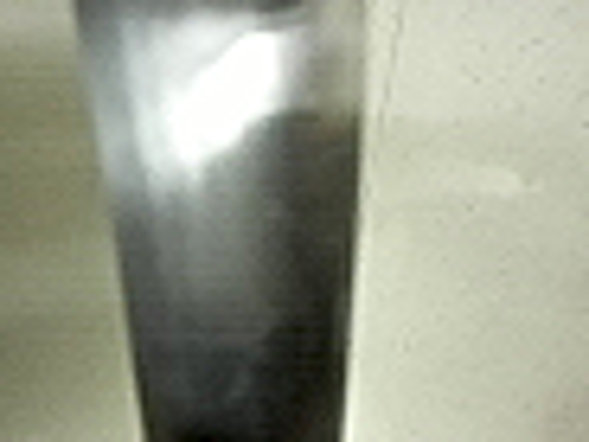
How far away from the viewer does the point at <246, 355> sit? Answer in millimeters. 101 millimeters.
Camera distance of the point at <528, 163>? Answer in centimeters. Maybe 70.1 centimeters.
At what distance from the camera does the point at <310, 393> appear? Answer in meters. Estimated at 0.107 meters.
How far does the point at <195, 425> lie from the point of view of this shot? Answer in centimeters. 10.6 centimeters, roughly.
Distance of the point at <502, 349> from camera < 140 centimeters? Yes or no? yes
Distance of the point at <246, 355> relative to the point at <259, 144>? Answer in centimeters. Around 3.7 centimeters, point to point.
